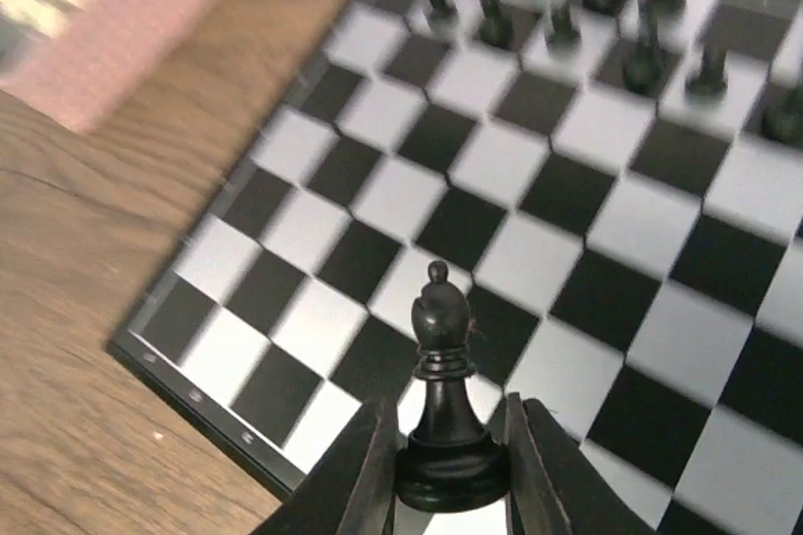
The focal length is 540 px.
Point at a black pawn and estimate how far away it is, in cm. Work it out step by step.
Location: (709, 84)
Endpoints: (706, 47), (706, 97)
Apparent size = 97 - 47 = 50 px
Real size: about 1.9 cm
Distance from the camera = focal length * real size / apparent size = 540 * 1.9 / 50 = 20.5 cm
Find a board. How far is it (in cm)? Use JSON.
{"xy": [671, 273], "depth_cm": 19.6}
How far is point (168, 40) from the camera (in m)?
0.331
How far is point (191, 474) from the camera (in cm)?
23.3
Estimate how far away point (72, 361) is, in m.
0.269
